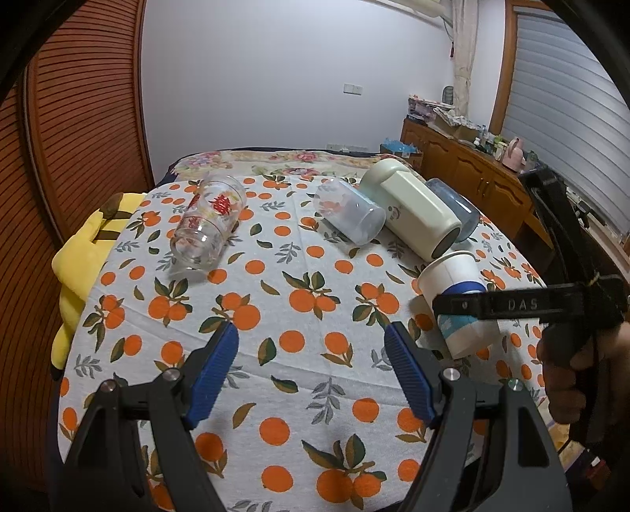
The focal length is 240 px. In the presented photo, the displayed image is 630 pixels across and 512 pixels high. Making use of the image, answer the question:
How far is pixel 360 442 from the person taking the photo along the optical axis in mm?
133

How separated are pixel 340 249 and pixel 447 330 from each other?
0.156 m

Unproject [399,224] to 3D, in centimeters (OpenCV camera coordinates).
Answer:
(10.6, -4.6, 28.2)

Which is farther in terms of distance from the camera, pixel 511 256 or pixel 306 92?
pixel 306 92

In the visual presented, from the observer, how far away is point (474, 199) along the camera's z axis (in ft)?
4.502

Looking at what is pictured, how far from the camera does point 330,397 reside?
159 millimetres

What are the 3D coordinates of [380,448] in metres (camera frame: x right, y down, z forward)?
(0.048, 0.133, 0.129)

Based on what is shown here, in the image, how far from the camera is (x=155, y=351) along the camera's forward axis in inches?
6.31

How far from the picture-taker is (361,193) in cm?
31.5

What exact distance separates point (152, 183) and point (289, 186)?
1091 millimetres

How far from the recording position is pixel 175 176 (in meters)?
0.964

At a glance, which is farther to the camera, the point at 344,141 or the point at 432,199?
the point at 344,141

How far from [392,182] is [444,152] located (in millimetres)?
1776

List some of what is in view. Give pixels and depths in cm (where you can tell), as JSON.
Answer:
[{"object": "grey-blue tumbler", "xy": [456, 204], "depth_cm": 31.5}, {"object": "yellow plush", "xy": [83, 252]}, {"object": "frosted clear cup", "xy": [350, 214]}, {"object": "wooden cabinet", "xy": [472, 169], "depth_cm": 133.9}, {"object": "printed glass", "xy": [209, 224]}, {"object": "tablecloth", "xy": [299, 275], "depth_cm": 24.7}]

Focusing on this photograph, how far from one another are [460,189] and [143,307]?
6.203 ft

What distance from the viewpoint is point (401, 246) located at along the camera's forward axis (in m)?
0.306

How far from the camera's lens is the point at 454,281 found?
0.589 feet

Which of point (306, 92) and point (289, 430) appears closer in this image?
point (289, 430)
